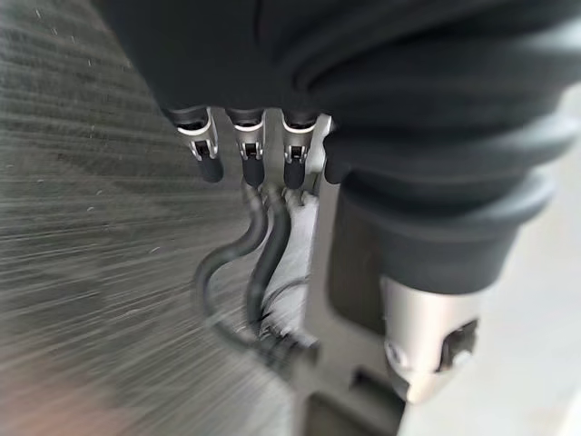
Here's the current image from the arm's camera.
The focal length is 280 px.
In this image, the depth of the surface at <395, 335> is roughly 8 centimeters.
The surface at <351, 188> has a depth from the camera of 7 centimeters.
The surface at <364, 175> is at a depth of 6 centimeters.
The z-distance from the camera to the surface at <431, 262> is 6 centimeters.
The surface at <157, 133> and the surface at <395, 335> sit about 75 centimeters from each other.
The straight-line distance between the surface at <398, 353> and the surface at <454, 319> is 2 centimeters.
